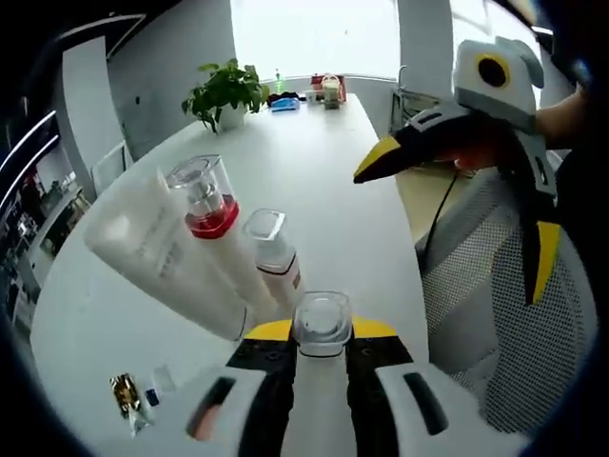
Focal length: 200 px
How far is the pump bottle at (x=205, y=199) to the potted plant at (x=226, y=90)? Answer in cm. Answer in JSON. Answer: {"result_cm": 75.5}
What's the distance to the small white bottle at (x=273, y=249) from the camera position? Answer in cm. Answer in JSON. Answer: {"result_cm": 13.8}
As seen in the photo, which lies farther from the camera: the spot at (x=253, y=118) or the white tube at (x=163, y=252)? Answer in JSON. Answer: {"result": "spot at (x=253, y=118)"}
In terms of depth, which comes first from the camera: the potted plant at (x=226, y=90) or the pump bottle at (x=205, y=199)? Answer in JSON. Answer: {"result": "pump bottle"}
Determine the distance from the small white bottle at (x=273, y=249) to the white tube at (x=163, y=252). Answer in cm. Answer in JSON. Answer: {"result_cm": 7.4}
